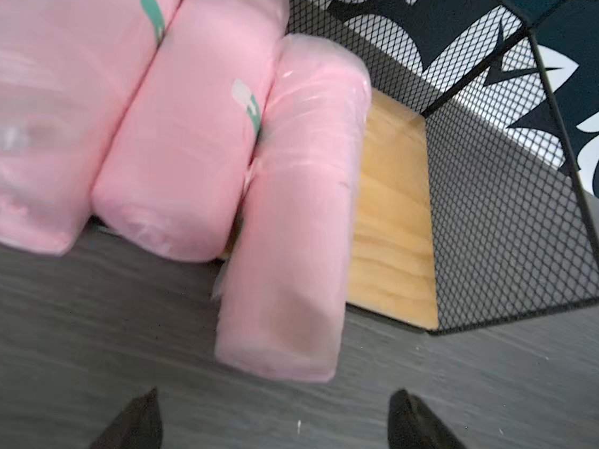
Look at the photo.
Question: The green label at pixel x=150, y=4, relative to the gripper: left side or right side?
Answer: Easy: left.

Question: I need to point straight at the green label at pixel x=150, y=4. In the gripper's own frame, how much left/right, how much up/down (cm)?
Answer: Move the gripper 4.8 centimeters left and 9.4 centimeters up.

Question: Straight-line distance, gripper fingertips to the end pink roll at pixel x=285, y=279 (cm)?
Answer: approx 4.1 centimeters

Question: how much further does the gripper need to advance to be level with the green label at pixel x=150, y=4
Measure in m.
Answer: Looks like 0.102 meters.

